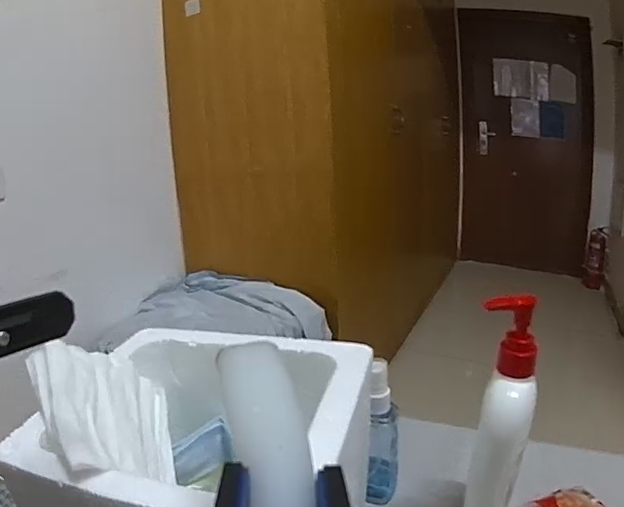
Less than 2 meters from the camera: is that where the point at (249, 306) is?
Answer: Yes.
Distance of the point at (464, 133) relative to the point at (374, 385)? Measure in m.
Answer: Measured in 3D, the distance from the point at (374, 385) to the point at (464, 133) is 3.56 meters.
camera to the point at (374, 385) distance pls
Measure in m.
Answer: The z-distance from the camera to the point at (374, 385) is 0.35 meters.
